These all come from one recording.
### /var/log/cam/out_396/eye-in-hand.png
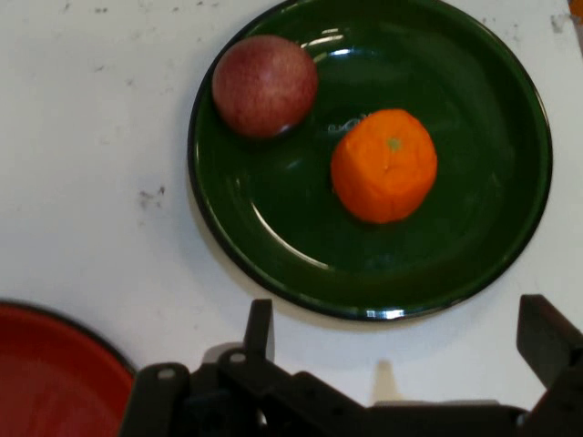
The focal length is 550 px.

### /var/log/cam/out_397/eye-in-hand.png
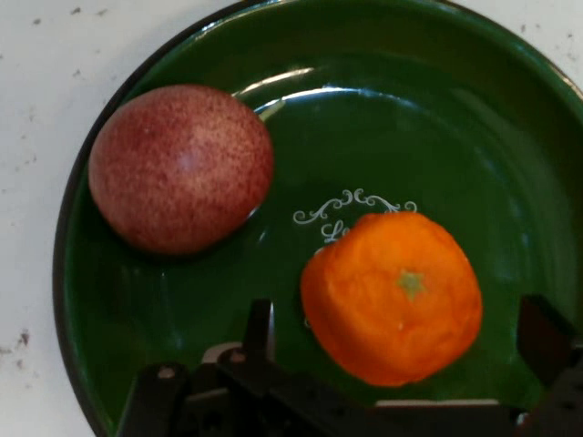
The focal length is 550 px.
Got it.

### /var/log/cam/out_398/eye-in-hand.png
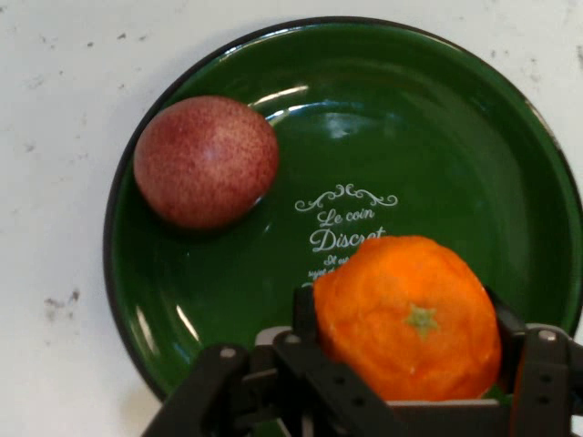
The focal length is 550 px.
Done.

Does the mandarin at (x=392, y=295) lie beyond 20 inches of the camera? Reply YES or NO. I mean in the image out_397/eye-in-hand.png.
NO
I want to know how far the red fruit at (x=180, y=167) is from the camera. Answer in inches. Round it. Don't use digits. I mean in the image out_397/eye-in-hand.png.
seven inches
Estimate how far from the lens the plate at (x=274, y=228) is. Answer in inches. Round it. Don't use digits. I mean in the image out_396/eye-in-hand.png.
fourteen inches
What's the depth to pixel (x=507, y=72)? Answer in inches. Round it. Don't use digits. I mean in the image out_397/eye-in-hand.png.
nine inches
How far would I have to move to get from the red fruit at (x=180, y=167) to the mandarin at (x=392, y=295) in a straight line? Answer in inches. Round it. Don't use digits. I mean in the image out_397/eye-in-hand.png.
three inches
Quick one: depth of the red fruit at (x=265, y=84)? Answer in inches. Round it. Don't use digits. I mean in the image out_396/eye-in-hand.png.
thirteen inches
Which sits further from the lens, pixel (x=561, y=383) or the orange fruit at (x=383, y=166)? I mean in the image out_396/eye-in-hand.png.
the orange fruit at (x=383, y=166)
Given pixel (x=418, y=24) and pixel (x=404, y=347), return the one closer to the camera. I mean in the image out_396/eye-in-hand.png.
pixel (x=404, y=347)
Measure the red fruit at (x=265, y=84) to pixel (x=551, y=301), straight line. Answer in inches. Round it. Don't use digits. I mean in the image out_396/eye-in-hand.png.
nine inches
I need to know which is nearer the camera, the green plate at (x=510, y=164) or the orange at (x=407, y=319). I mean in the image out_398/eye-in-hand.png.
the orange
